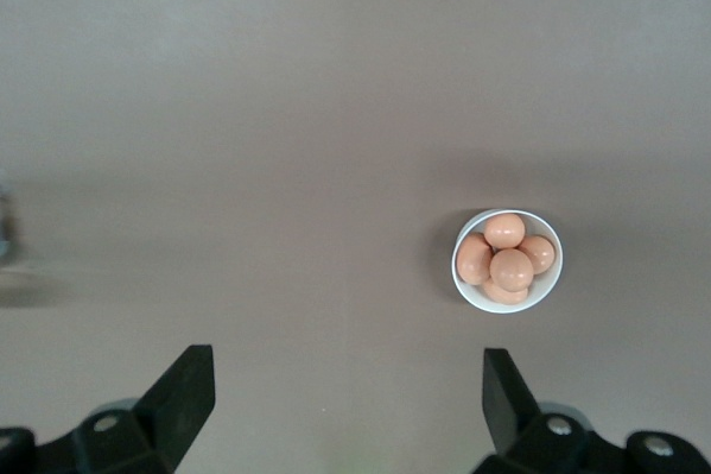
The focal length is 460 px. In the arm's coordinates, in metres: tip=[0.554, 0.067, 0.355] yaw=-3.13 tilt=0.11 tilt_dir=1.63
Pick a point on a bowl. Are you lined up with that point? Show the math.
Bowl: pixel (544, 283)
Going straight down, the gripper lands at: (367, 173)
Gap right in the image ≈ 0.191 m
Gap up in the image ≈ -0.116 m
Image right, in the arm's axes = (cos(yaw), sin(yaw)) = (cos(-3.13), sin(-3.13)) = (-1.000, -0.012)
Image up, in the arm's axes = (-sin(yaw), cos(yaw)) = (0.012, -1.000)
Move = gap right × image right + gap up × image up = 0.191 × (-1.000, -0.012) + (-0.116) × (0.012, -1.000) = (-0.192, 0.114) m
New position = tip + move = (0.554, 0.067) + (-0.192, 0.114) = (0.362, 0.181) m
Distance to move = √((-0.192)² + 0.114²) = 0.223 m
Lined up (within 0.02 m)? 0.223 ≥ 0.02, so no
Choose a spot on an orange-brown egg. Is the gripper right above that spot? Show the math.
Orange-brown egg: pixel (510, 265)
Going straight down, the gripper lands at: (367, 173)
Gap right in the image ≈ 0.143 m
Gap up in the image ≈ -0.081 m
Image right, in the arm's axes = (cos(yaw), sin(yaw)) = (cos(-3.13), sin(-3.13)) = (-1.000, -0.012)
Image up, in the arm's axes = (-sin(yaw), cos(yaw)) = (0.012, -1.000)
Move = gap right × image right + gap up × image up = 0.143 × (-1.000, -0.012) + (-0.081) × (0.012, -1.000) = (-0.144, 0.079) m
New position = tip + move = (0.554, 0.067) + (-0.144, 0.079) = (0.410, 0.146) m
Distance to move = √((-0.144)² + 0.079²) = 0.164 m
Lined up (within 0.02 m)? 0.164 ≥ 0.02, so no
